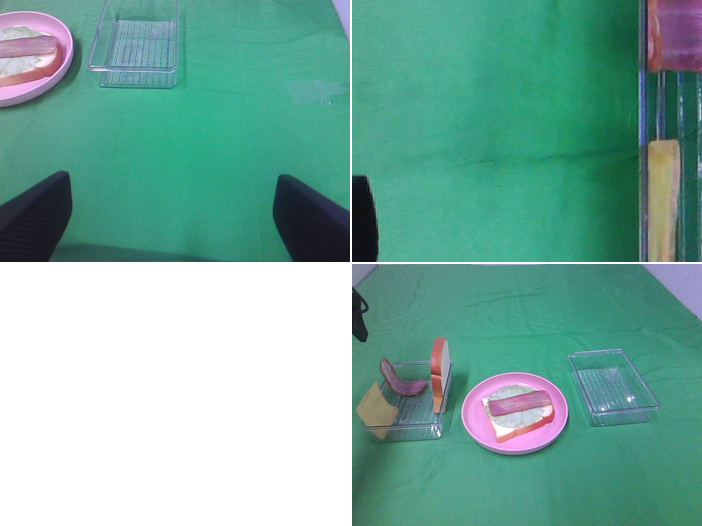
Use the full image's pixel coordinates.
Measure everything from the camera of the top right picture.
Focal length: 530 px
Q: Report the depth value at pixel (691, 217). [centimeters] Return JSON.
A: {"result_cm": 29.6}
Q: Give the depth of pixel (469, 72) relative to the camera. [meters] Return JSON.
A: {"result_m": 0.301}
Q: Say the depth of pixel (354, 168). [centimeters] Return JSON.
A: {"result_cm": 31.0}
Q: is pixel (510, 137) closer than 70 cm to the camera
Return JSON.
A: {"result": true}
